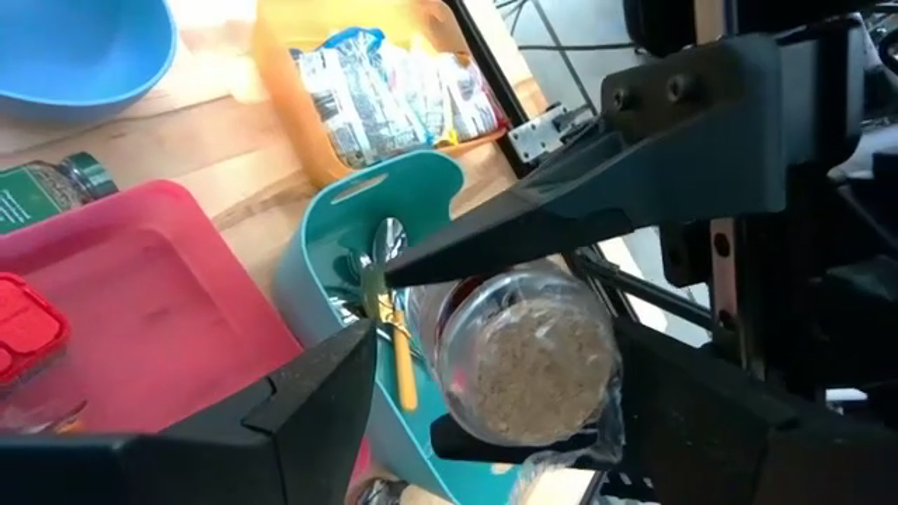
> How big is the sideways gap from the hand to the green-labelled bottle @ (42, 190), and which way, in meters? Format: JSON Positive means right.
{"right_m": -0.26}
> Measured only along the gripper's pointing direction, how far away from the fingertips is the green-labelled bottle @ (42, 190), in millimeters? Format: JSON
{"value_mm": 178}
